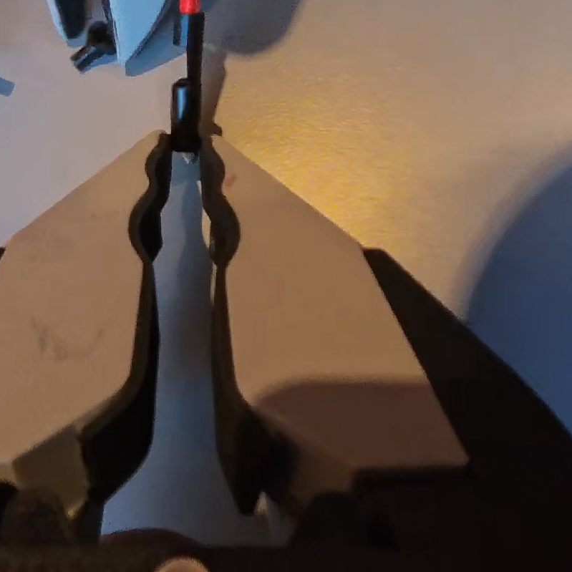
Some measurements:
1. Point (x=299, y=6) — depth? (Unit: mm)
152 millimetres.
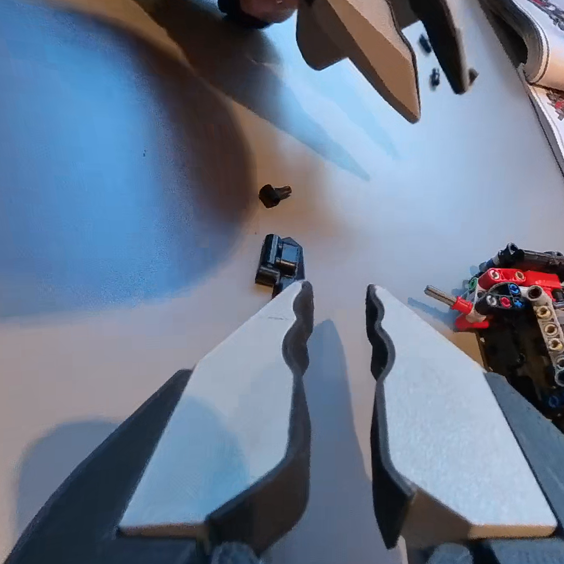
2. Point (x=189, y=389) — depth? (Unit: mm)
91 millimetres.
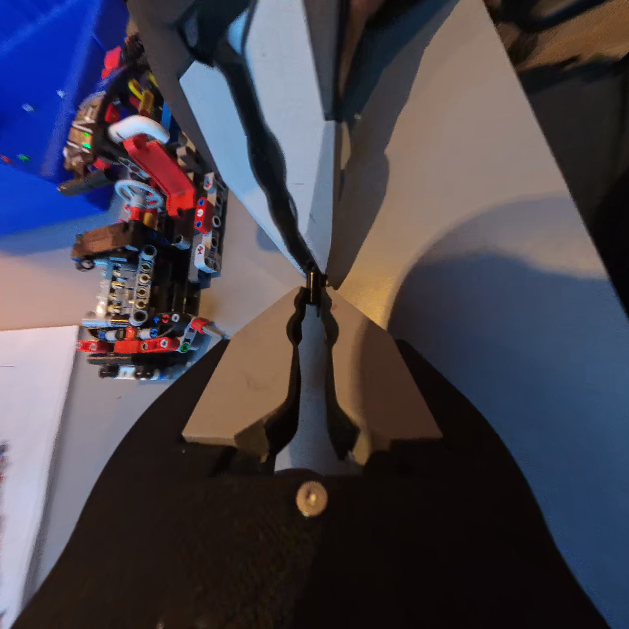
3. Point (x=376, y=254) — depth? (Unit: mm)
149 millimetres.
